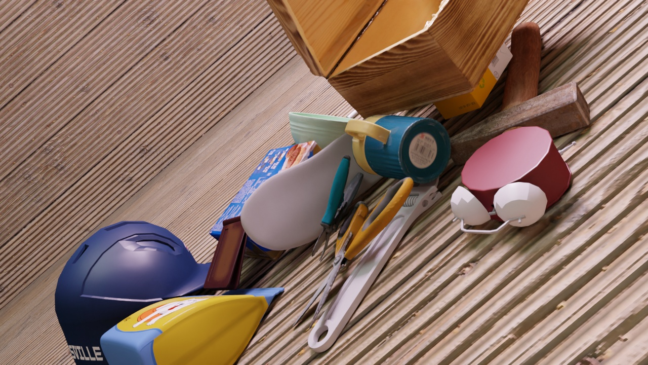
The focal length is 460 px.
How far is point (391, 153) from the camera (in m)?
0.543
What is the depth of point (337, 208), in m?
0.629
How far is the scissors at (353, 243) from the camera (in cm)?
57.3
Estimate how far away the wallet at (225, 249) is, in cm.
71.3
